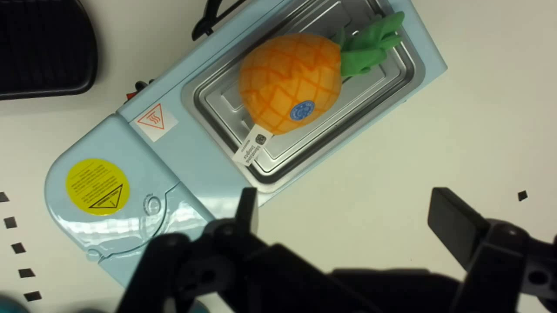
- How far into the scene is the small round button, counting from the camera?
- 34.8 cm
- Can you estimate how wide the yellow round label actually is?
- 6.4 cm
- When you look at this photo, can you tell me which of the two, the yellow round label or the orange pineapple plush, is positioned farther away from the camera that took it?
- the yellow round label
- Tell me the distance from the viewpoint to the metal tray.
- 35.9 cm
